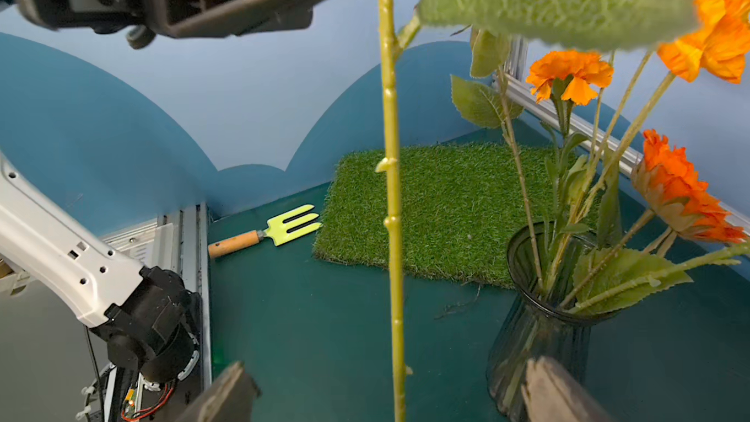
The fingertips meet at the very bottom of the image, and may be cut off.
### Relative to my gripper, is the vase on the left or the right? Tell me briefly.
Right, that's it.

### Along the direction of approach, how far does the vase lie ahead of the tips? Round it. Tell me briefly.
Around 18 centimetres forward.

